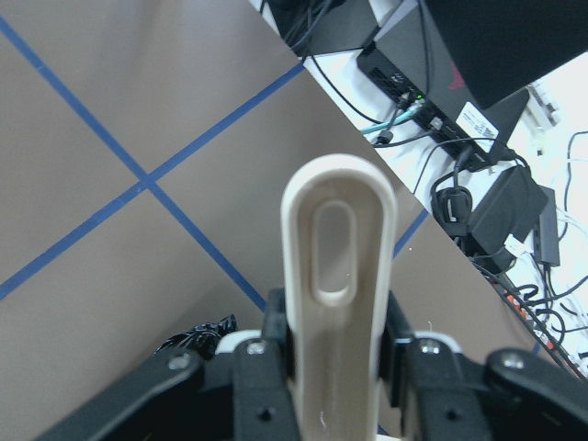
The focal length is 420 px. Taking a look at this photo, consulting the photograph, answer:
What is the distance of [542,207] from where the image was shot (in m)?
0.732

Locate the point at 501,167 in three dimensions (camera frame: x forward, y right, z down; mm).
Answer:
(750, 359, -91)

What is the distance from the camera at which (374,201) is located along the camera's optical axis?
0.127 meters

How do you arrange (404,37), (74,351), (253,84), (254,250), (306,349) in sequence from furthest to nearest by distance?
1. (404,37)
2. (253,84)
3. (254,250)
4. (74,351)
5. (306,349)

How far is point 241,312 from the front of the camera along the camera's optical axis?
16.68 inches

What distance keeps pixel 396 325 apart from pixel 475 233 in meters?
0.589

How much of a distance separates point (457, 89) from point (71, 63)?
0.561 metres

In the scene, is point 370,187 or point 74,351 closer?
point 370,187

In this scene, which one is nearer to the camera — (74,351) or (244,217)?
(74,351)

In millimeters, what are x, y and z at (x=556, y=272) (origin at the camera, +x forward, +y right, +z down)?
(721, 439, 90)

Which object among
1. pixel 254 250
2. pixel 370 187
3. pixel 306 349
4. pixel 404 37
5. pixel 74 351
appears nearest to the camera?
pixel 370 187

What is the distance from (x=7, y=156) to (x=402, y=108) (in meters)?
0.542

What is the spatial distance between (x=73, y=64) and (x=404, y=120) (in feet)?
1.522

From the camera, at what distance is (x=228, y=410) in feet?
0.352

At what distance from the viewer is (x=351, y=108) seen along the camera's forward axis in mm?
667

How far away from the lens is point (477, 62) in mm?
520

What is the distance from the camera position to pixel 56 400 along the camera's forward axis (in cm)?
33.8

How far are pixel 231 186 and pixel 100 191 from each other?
128 millimetres

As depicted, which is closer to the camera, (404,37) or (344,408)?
(344,408)

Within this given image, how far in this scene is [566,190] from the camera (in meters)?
0.781

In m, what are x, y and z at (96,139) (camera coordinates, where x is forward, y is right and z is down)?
(0.417, -0.198, -0.079)

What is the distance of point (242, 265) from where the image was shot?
1.434 ft

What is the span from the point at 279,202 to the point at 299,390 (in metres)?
0.348
